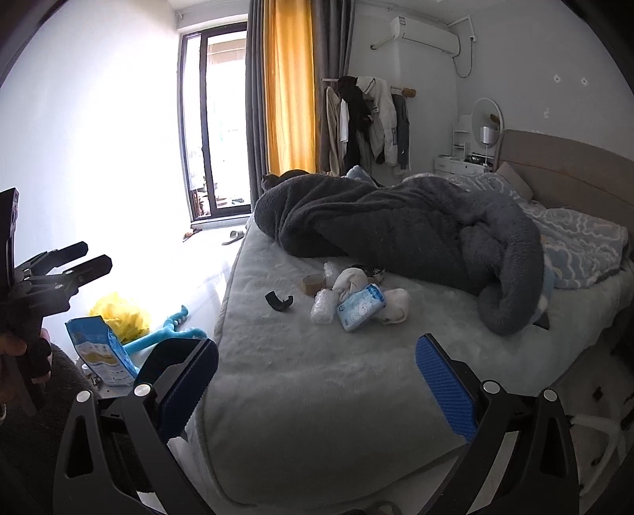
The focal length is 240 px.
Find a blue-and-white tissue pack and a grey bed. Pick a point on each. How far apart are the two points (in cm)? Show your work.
Blue-and-white tissue pack: at (361, 307), depth ~ 35.2 cm
Grey bed: at (317, 396), depth ~ 25.5 cm
Gap in the image plane ~ 11.3 cm
Depth gap = 35.2 - 25.5 = 9.7 cm
Total distance = sqrt(gap in the image plane**2 + depth gap**2) = sqrt(11.3**2 + 9.7**2) = 14.9 cm
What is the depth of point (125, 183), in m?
1.139
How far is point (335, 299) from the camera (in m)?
0.388
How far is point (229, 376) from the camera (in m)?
0.287
